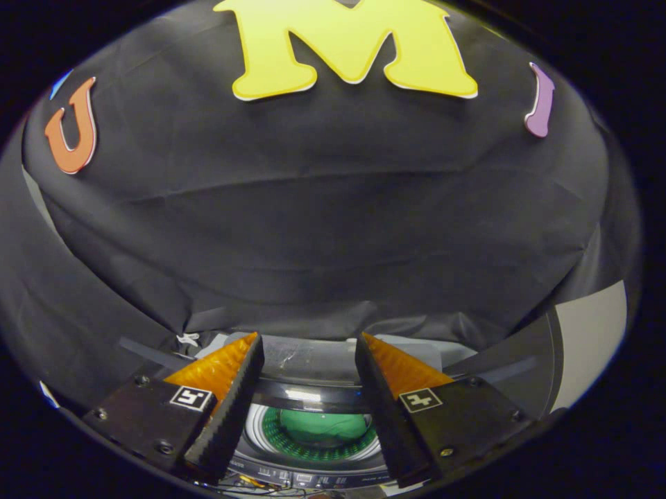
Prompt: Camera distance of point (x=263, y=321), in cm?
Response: roughly 88.2 cm

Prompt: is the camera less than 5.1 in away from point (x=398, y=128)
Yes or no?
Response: no

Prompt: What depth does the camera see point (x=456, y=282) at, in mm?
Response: roughly 687 mm

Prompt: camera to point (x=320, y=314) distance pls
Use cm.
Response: roughly 82.3 cm

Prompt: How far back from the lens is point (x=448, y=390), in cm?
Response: roughly 6.8 cm

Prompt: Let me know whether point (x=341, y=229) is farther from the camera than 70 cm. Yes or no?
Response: no

